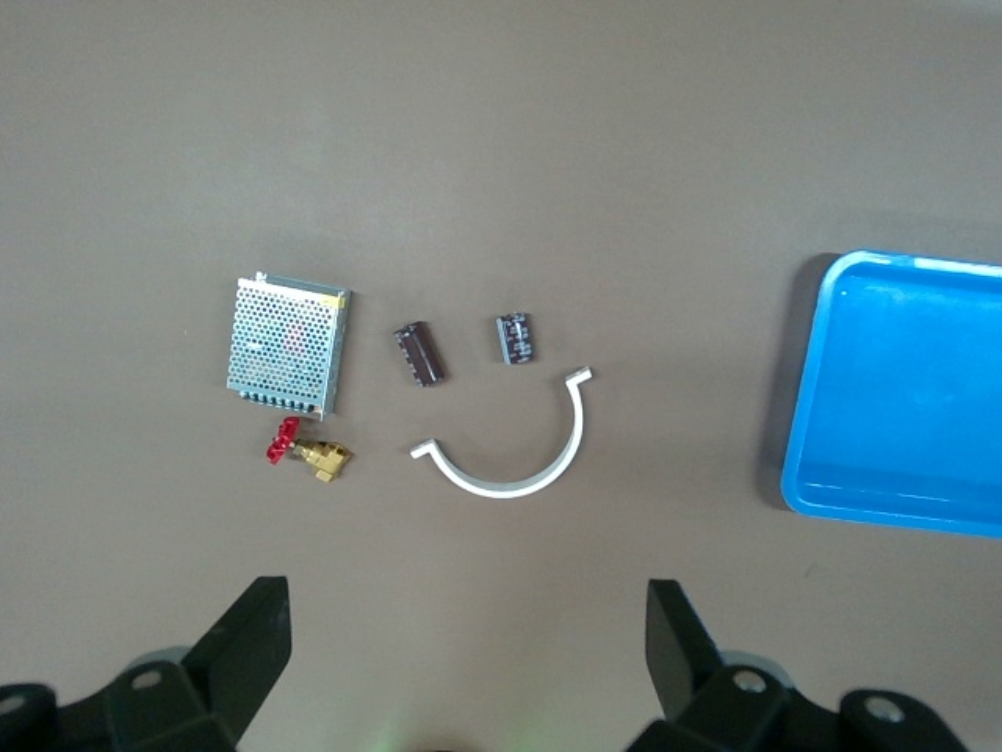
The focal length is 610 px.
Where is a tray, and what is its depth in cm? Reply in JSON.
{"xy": [896, 437], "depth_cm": 61.6}
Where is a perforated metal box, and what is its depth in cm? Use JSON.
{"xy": [290, 321], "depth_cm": 58.4}
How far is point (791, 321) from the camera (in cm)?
60.2
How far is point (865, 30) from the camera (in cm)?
55.4
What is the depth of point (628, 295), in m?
0.603
